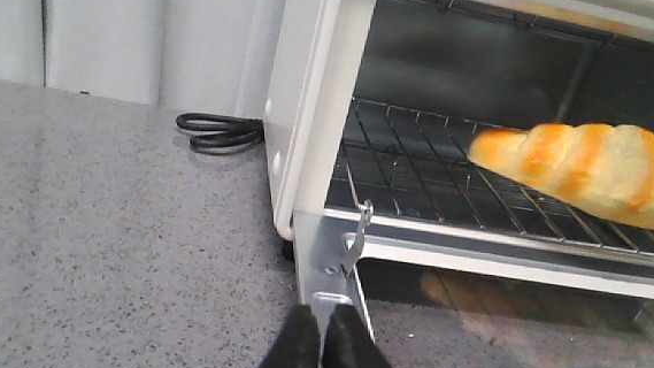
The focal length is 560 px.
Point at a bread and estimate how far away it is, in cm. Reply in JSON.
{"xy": [589, 167], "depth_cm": 32.5}
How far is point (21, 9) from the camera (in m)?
0.524
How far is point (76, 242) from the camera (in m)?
0.330
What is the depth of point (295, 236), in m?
0.307
